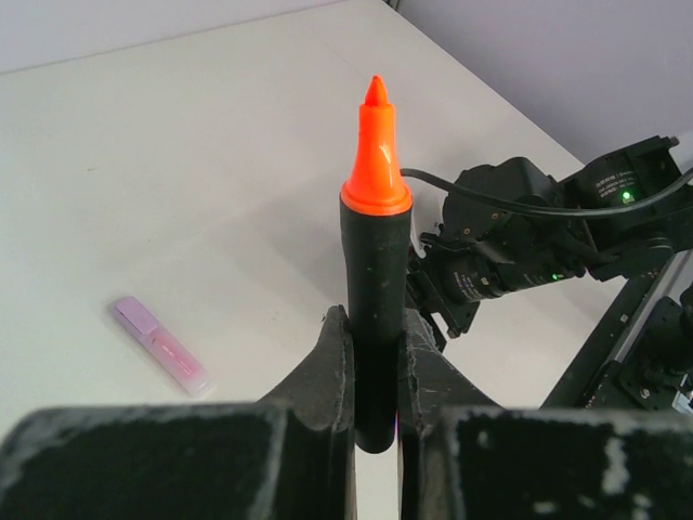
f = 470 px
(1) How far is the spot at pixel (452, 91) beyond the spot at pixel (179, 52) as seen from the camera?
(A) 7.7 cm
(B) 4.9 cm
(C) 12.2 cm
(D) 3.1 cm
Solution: C
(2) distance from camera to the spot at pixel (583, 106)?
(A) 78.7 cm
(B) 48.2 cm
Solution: A
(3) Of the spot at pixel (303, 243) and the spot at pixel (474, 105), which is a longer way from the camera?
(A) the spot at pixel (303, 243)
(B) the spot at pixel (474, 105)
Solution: B
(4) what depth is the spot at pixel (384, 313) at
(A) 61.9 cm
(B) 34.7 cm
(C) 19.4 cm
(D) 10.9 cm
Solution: D
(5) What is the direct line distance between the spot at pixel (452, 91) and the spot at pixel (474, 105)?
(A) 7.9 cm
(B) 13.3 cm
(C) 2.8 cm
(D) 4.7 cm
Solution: D
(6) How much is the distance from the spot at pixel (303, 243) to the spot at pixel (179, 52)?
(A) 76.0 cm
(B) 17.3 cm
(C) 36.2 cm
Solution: C
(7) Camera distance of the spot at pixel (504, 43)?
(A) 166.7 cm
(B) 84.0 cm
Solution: B
